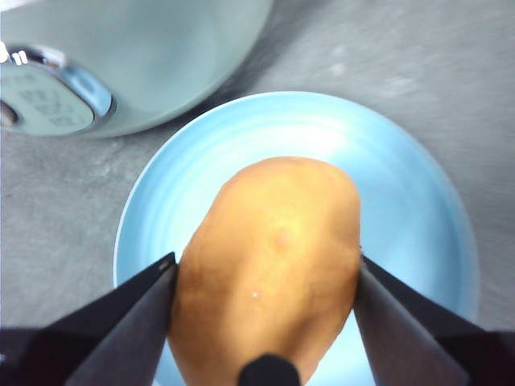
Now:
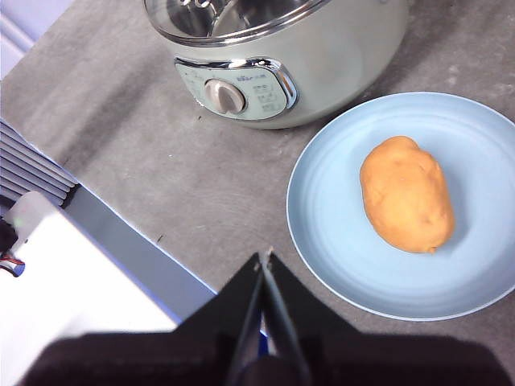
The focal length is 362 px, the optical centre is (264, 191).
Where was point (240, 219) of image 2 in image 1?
[49, 284]
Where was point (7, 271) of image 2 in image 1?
out of view
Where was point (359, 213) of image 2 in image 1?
hidden
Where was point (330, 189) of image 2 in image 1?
[184, 233]
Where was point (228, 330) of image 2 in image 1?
on the gripper
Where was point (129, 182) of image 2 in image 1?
out of view
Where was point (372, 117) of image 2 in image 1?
[238, 123]
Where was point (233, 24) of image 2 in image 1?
out of view
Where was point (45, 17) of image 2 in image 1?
out of view
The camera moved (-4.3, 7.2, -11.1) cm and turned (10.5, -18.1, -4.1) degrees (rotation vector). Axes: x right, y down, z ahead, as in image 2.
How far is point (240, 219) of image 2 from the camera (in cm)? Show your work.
Match in image 1: (49, 284)
Lens distortion: small
Corrected for the turn = (49, 284) rotated by (-10.5, 18.1, 4.1) degrees = (168, 331)
Parallax in y = 331 - 219 = 112 px
Pixels from centre = 331 - 191 = 140 px
Depth = (focal length * move down - pixels from centre * move ahead) / parallax = (362 * 7.2 - 140 * (-11.1)) / 112 = (2606.4 - (-1554)) / 112 = 4160.4 / 112 = 37.1 cm
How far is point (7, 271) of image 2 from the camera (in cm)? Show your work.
Match in image 1: out of view, so can't triangulate
Depth ≈ 44.7 cm
